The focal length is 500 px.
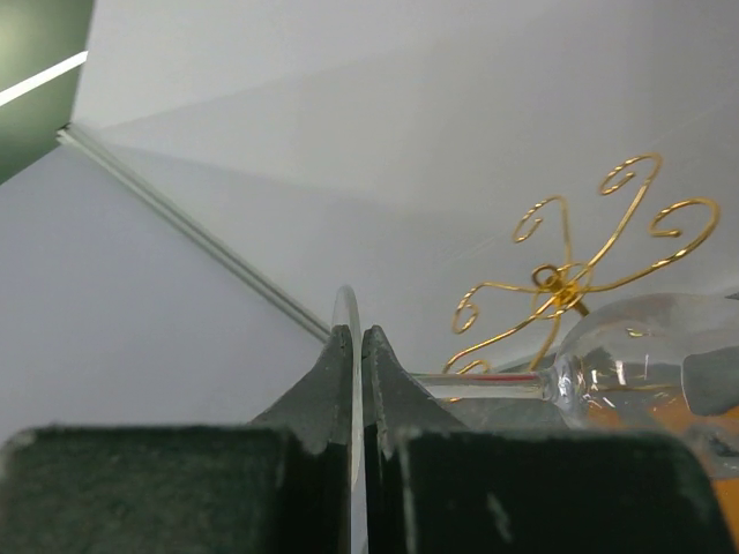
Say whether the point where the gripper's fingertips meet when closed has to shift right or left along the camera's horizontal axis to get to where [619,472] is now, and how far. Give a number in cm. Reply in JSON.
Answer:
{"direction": "right", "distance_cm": 2.0}

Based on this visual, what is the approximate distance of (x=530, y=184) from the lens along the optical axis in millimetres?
698

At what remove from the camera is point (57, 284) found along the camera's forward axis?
874mm

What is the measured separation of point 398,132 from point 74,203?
0.646 meters

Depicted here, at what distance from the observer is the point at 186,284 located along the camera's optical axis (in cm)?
100.7

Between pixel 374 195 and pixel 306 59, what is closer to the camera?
pixel 306 59

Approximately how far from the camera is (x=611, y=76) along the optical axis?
1.851 ft

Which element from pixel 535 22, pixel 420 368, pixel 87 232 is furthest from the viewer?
pixel 420 368

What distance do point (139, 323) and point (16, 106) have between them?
1.063 meters

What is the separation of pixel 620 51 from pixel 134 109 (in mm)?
774

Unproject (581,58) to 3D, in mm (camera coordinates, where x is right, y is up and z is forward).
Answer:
(240, 247, 564)

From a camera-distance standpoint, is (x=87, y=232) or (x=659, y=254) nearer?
(x=659, y=254)

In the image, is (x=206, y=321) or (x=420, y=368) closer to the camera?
(x=206, y=321)

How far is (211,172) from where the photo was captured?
922 millimetres

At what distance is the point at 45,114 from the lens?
4.982 feet

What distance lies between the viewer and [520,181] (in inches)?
27.61

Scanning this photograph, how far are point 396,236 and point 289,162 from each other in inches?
8.66

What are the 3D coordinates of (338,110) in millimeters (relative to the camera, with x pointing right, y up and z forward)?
(-45, 244, 730)

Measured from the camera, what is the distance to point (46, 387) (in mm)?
811

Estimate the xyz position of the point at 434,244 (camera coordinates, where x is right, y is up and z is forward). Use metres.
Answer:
(0.110, 0.055, 0.843)

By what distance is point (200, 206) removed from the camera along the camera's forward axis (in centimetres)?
100.3

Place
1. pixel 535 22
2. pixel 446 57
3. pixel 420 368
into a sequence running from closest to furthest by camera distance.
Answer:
pixel 535 22, pixel 446 57, pixel 420 368

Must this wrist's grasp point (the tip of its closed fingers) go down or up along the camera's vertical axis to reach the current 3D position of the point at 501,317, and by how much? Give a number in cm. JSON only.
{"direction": "down", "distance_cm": 5.7}

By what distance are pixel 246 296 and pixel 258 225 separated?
0.585 feet

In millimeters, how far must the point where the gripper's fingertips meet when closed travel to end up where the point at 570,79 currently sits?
554

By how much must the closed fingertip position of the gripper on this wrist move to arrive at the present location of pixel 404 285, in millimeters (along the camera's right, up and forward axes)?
(69, 1, 794)

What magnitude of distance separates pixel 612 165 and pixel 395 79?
30.2cm
